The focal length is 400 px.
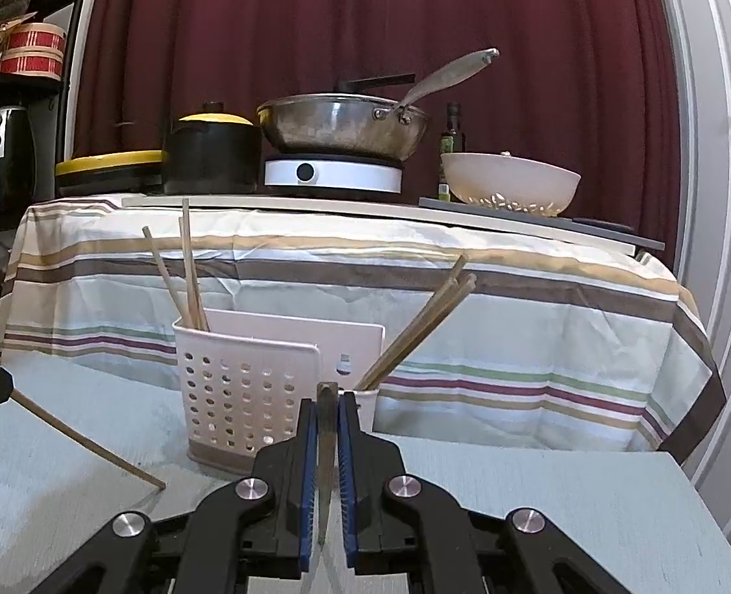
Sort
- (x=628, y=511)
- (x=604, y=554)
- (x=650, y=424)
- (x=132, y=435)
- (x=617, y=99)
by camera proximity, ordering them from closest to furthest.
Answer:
(x=604, y=554), (x=628, y=511), (x=132, y=435), (x=650, y=424), (x=617, y=99)

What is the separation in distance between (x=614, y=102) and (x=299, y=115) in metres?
0.772

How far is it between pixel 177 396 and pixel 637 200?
0.993 meters

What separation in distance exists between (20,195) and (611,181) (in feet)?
5.033

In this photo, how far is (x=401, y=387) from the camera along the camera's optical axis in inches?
20.76

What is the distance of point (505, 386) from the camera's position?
502 millimetres

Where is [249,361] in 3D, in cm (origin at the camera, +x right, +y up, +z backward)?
(-9.5, -5.3, -31.6)

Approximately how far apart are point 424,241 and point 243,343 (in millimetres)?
278

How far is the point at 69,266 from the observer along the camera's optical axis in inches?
23.20

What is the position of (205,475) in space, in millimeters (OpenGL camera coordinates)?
(-152, -173, -334)

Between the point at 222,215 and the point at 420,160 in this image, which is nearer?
the point at 222,215

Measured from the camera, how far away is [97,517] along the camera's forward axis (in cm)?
24.5

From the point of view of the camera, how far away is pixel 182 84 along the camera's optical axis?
964 mm

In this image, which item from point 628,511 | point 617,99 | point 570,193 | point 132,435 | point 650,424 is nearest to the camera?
point 628,511

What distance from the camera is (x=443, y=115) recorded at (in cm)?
92.4

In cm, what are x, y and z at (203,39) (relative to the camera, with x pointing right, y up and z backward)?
(-45.5, 77.3, -92.4)

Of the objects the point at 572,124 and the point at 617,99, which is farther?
the point at 572,124

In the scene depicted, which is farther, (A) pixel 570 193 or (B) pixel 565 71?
(B) pixel 565 71

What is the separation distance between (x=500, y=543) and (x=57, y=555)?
1.090 ft

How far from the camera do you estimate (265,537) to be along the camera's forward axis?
65 mm

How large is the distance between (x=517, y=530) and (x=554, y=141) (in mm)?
1055

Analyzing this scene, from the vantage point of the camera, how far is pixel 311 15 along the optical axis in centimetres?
89.2

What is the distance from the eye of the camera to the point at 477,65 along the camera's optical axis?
41.3 cm
